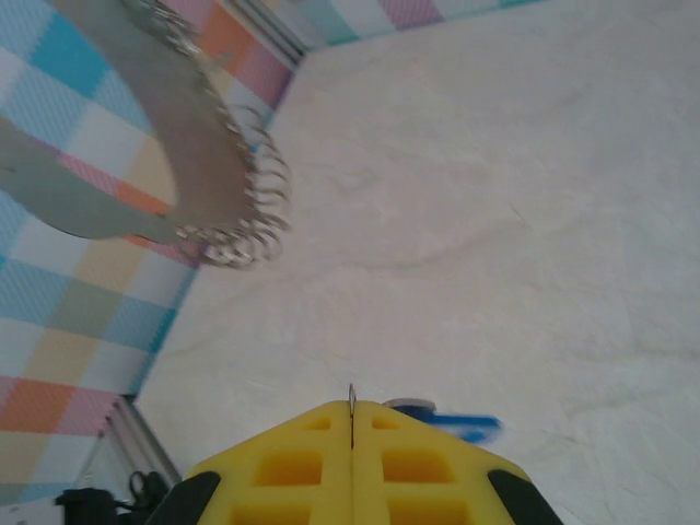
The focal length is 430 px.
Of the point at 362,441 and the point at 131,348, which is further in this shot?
the point at 131,348

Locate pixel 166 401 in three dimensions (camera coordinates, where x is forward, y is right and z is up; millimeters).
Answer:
(665, -277, -215)

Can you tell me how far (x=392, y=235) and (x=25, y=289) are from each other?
1.840 ft

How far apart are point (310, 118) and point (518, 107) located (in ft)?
1.177

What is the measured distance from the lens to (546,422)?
0.321m

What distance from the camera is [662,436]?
0.275 meters

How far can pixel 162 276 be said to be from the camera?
78.0 cm

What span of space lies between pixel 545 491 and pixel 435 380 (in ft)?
0.393

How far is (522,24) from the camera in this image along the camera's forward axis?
1.588 ft

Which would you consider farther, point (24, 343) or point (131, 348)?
point (131, 348)

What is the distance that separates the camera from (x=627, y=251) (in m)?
0.329

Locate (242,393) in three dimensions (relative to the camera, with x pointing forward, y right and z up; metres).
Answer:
(0.557, -0.133, -0.168)

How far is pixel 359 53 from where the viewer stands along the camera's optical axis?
0.681 m

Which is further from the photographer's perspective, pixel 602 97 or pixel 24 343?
pixel 24 343

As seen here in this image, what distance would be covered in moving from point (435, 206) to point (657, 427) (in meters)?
0.274

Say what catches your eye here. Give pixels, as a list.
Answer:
- key (457, 422)

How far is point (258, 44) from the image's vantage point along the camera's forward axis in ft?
2.633

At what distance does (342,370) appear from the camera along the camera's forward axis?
46.4 cm
